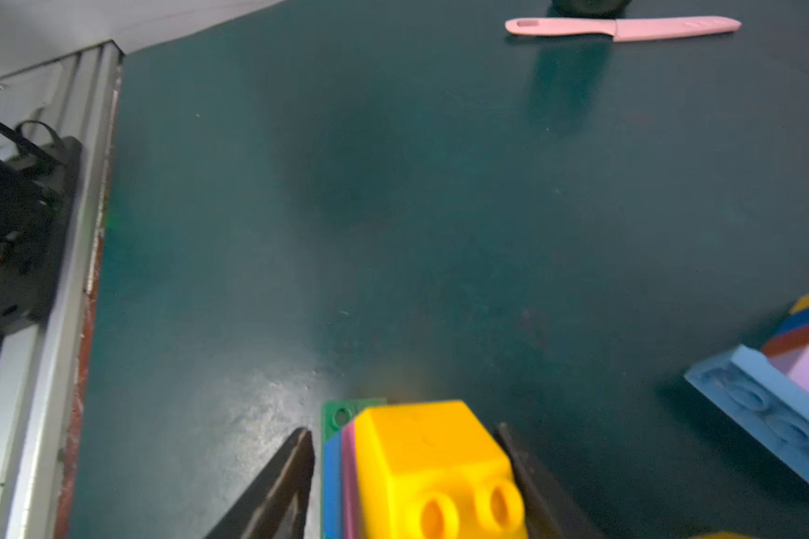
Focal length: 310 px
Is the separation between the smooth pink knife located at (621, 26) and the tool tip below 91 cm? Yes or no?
Yes

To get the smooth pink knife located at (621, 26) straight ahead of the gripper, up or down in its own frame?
Up

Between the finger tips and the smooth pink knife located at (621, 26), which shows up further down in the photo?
The finger tips

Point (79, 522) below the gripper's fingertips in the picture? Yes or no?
Yes

